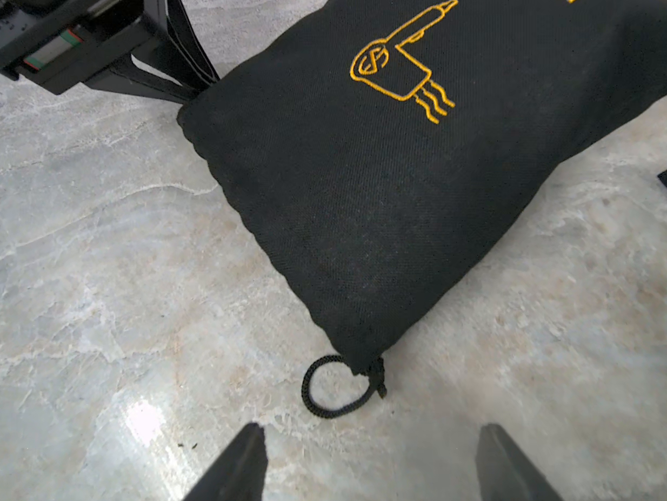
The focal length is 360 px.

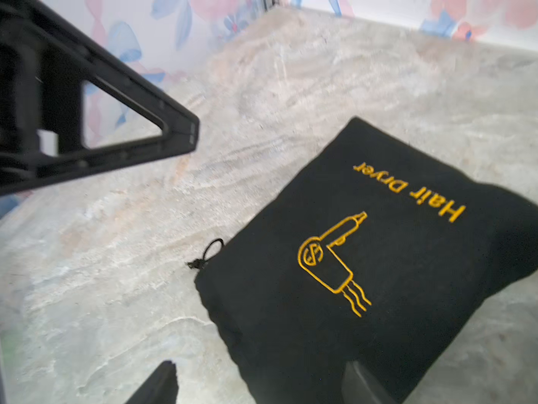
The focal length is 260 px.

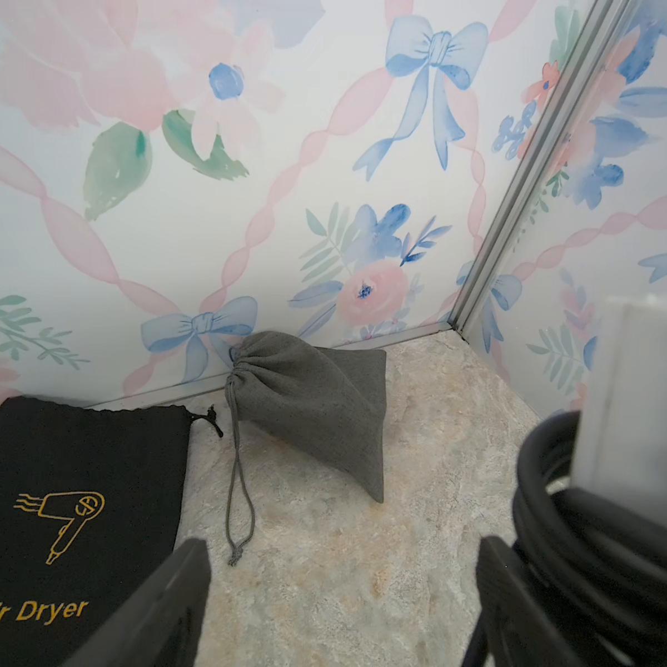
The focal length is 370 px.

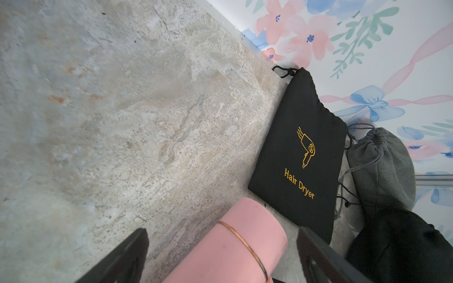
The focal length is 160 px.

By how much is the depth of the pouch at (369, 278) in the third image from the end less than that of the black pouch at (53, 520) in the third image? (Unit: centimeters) 11.1
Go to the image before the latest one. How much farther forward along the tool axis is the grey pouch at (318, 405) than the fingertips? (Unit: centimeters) 27.7
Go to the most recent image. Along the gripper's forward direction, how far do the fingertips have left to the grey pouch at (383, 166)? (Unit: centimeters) 21.1
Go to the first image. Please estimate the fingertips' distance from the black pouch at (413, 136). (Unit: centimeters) 12.5
